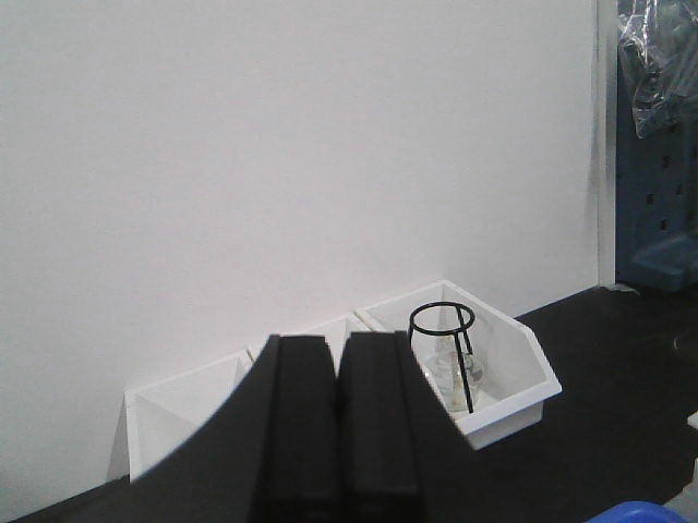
**Question:** How far is point <331, 274> from me, looking through this camera (millimetres)? No need to be exact.
**Answer:** 745 mm

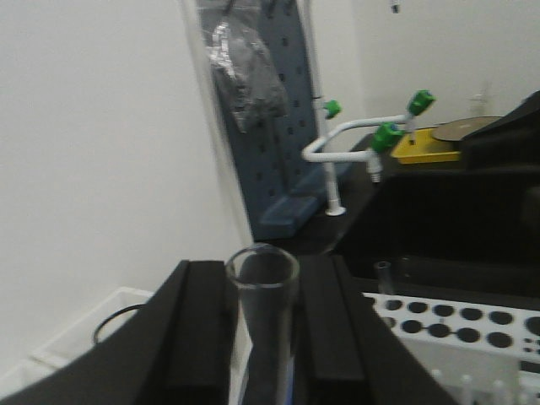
**Question:** How far is point <417, 305> from me, looking through this camera (millimetres)? No need to be exact.
**Answer:** 499 mm

